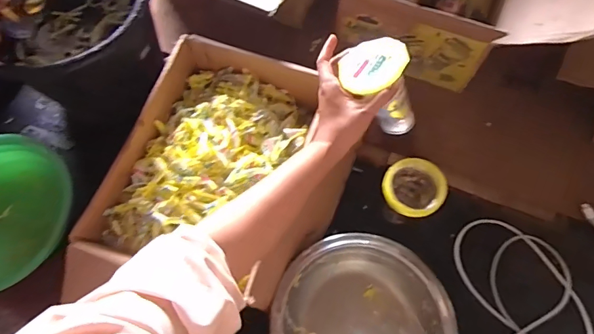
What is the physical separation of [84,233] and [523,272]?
0.62m

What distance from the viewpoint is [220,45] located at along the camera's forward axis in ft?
2.15

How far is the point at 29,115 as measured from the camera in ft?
2.33

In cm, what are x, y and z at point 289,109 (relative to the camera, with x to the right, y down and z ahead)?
(-1.2, -9.2, 65.9)

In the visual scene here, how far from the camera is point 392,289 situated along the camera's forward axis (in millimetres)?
584

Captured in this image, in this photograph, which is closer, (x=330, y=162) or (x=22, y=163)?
(x=330, y=162)

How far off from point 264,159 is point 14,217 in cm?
40.5

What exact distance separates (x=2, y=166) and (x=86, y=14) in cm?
27.5

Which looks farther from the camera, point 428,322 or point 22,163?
point 22,163

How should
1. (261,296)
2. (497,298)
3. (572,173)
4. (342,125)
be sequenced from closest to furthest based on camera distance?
(342,125) → (261,296) → (497,298) → (572,173)

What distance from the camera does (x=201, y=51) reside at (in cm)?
64.3

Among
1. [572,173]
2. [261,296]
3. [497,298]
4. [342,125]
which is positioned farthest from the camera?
[572,173]

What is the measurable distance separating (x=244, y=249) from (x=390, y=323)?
11.13 inches

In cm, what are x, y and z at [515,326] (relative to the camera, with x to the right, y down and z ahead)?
(29.8, 21.7, 58.9)

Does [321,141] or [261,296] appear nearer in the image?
[321,141]

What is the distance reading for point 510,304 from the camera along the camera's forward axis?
23.82 inches

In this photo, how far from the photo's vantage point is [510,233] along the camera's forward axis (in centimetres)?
64.2

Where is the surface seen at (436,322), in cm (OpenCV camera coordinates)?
(18.3, 20.5, 56.4)

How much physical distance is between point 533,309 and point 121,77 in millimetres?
743

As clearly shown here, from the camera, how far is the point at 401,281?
58.3 centimetres

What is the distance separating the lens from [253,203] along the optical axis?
1.328 ft

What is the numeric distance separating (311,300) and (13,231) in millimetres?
467

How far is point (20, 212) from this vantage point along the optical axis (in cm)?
63.0
